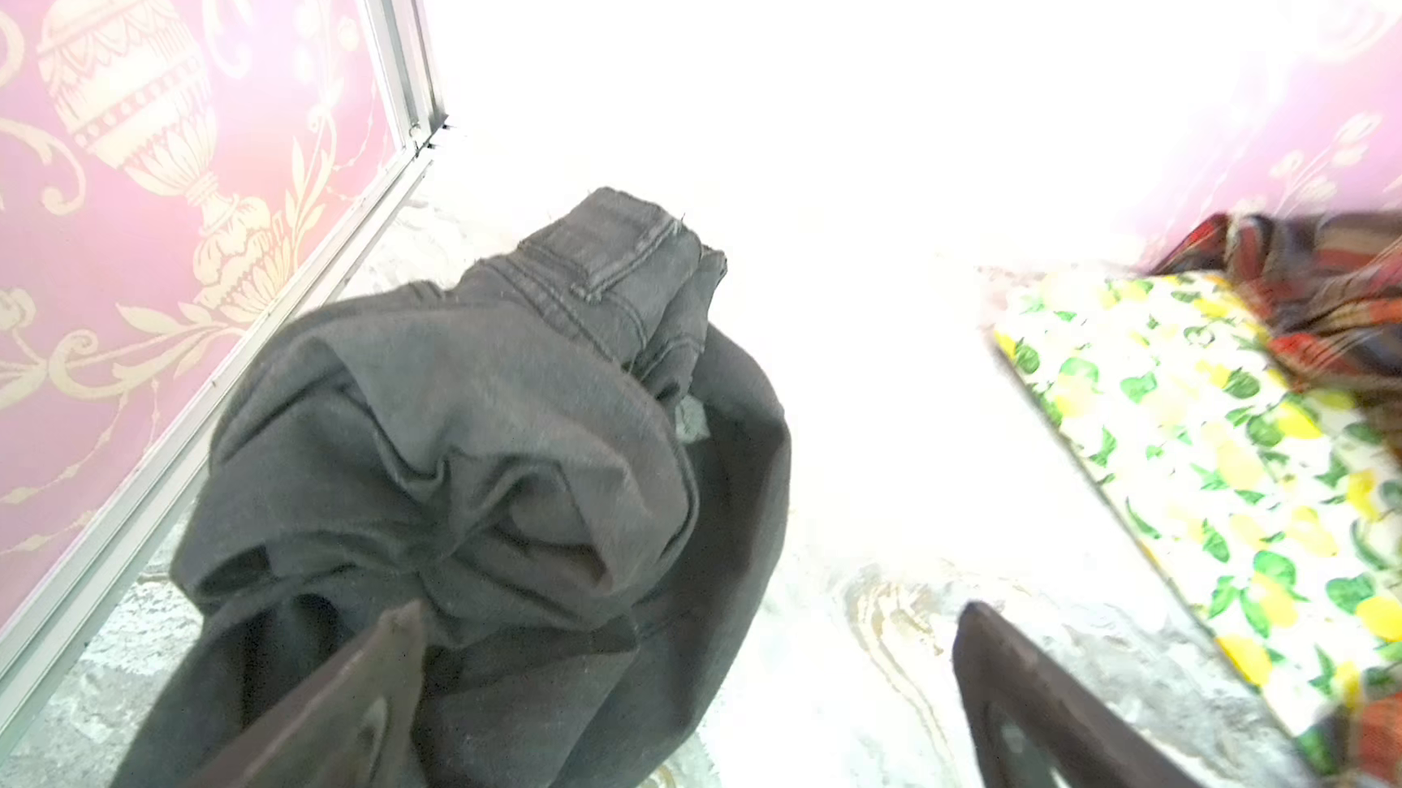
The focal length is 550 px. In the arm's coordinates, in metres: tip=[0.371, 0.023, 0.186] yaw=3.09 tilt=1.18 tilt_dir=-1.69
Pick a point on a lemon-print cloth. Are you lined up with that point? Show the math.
Lemon-print cloth: pixel (1231, 468)
Spot straight below the gripper: (620, 740)
Error right in the picture ≈ 0.350 m
Error up in the picture ≈ 0.123 m
Picture right, in the arm's axes = (cos(yaw), sin(yaw)) = (cos(3.09), sin(3.09)) = (-0.999, 0.052)
Picture up, in the arm's axes = (-sin(yaw), cos(yaw)) = (-0.052, -0.999)
Move = error right × picture right + error up × picture up = 0.350 × (-0.999, 0.052) + 0.123 × (-0.052, -0.999) = (-0.356, -0.105) m
Goal = tip + move = (0.371, 0.023) + (-0.356, -0.105) = (0.015, -0.082) m
Distance to move = √((-0.356)² + (-0.105)²) = 0.371 m
Lined up (within 0.02 m)? 0.371 ≥ 0.02, so no
